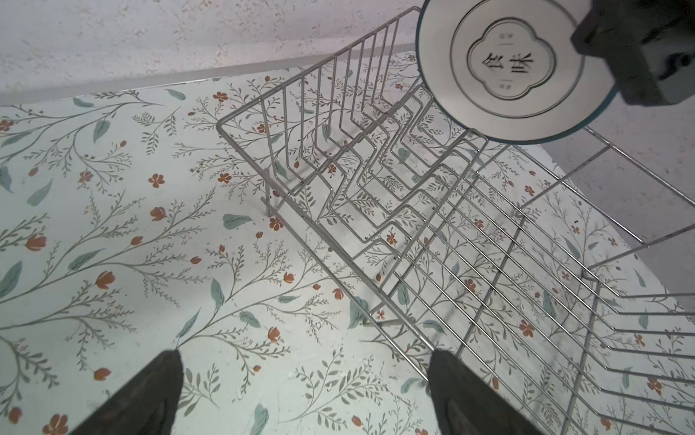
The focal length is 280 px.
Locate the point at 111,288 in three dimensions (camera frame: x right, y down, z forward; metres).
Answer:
(-0.220, 0.062, 0.229)

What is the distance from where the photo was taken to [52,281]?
21.4cm

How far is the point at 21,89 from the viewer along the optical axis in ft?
0.906

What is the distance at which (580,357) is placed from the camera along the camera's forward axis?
0.373 metres

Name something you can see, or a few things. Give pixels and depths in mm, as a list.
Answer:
- round white plate [506,57]: 283 mm

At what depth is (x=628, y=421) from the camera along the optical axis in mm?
358

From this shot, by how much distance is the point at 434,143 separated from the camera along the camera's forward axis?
456mm

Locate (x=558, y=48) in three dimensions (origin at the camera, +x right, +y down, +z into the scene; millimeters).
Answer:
(168, -129, 251)

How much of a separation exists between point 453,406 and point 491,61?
0.305m

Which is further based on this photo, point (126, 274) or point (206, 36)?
point (206, 36)

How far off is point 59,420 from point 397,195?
36.6cm

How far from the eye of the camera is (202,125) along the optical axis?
0.332m

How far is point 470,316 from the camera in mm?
344

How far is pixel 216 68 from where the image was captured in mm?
392

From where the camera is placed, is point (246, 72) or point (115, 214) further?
point (246, 72)

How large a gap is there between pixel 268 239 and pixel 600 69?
12.24 inches

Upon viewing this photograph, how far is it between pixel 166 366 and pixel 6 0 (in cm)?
41.6

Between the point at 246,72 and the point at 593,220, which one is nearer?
the point at 246,72
